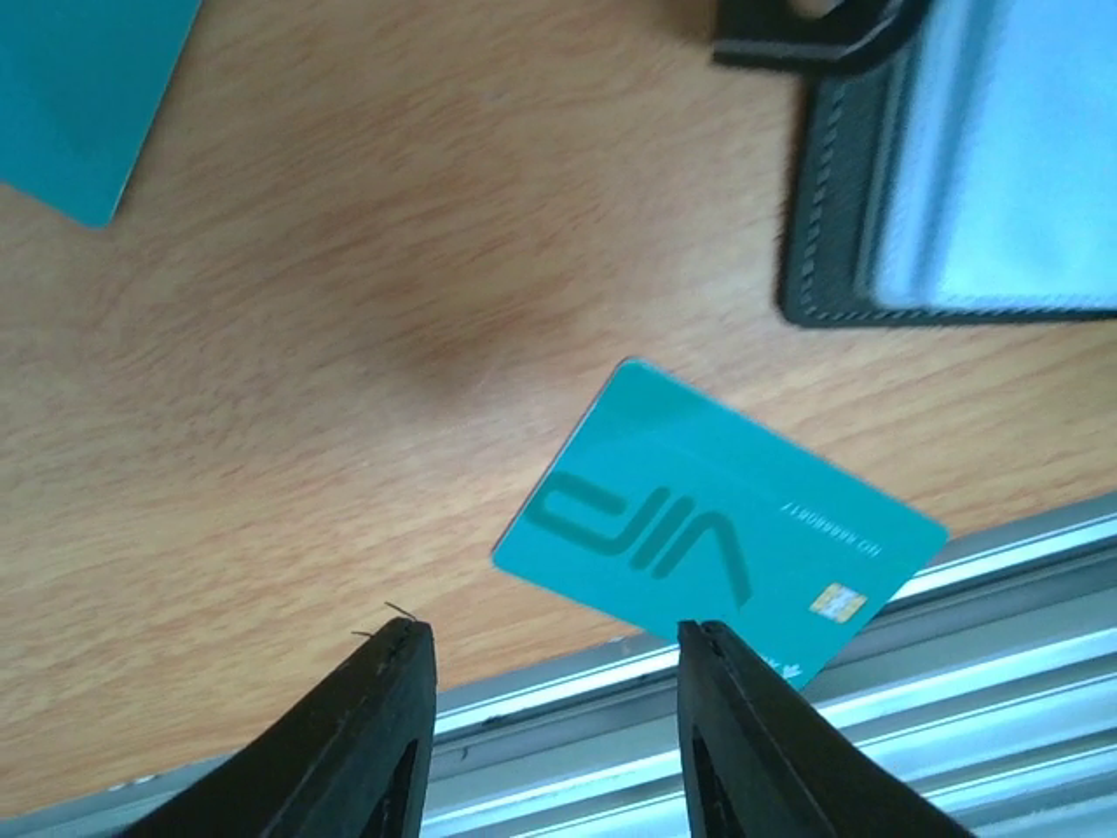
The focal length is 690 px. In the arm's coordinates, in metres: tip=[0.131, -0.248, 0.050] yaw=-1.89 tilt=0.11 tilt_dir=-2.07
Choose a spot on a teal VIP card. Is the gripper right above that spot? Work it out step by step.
Teal VIP card: pixel (672, 514)
Spot straight below the gripper: (535, 485)
Gap right in the image ~ 0.028 m
Gap up in the image ~ -0.009 m
Image right, in the arm's axes = (cos(yaw), sin(yaw)) = (cos(-1.89), sin(-1.89)) = (-0.314, -0.949)
Image up, in the arm's axes = (-sin(yaw), cos(yaw)) = (0.949, -0.314)
Move = gap right * image right + gap up * image up = 0.028 * (-0.314, -0.949) + (-0.009) * (0.949, -0.314) = (-0.017, -0.024) m
Target = tip + move = (0.131, -0.248) + (-0.017, -0.024) = (0.114, -0.272) m
Length of the move = sqrt((-0.017)**2 + (-0.024)**2) = 0.029 m
Lined up (within 0.02 m)? 0.029 >= 0.02, so no
